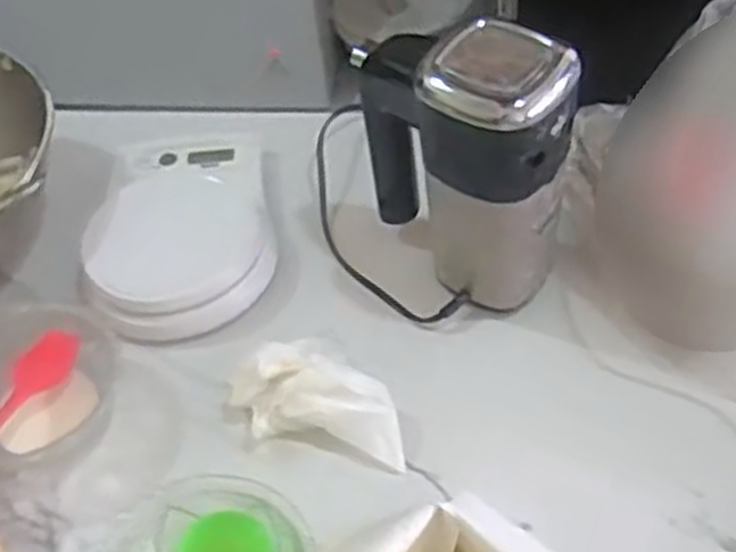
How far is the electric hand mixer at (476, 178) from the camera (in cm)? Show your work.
Edge pixels: (489, 18), (489, 310)
Actual size ≈ 19.4 cm
Size in the image = 310 − 18 = 292 px
Focal length ≈ 910 px
Depth = focal length × actual size / size in the image = 910 × 19.4 / 292 = 60.5 cm
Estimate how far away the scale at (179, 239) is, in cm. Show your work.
Edge pixels: (177, 140), (177, 340)
Actual size ≈ 15.1 cm
Size in the image = 340 − 140 = 200 px
Depth = focal length × actual size / size in the image = 910 × 15.1 / 200 = 68.7 cm
